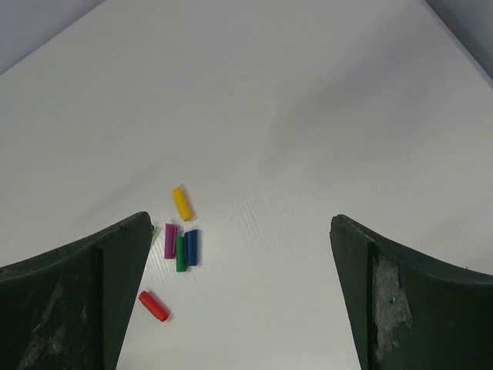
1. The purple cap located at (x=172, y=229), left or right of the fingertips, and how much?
That's 3.6 inches to the left.
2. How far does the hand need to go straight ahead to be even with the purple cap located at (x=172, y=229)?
Roughly 4.1 inches ahead of the tips.
